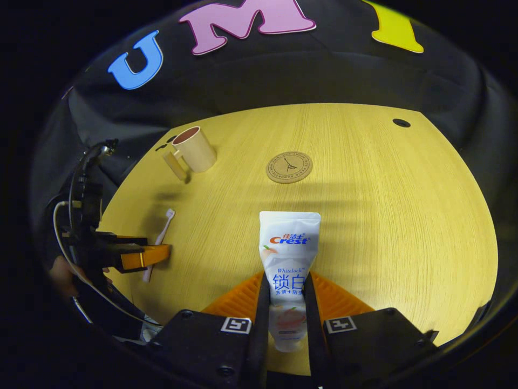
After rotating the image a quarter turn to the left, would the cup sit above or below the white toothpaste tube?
below
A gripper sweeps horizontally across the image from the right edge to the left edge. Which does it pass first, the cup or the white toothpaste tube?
the white toothpaste tube
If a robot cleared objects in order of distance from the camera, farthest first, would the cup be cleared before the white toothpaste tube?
yes
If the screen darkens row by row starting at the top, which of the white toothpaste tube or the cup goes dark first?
the cup
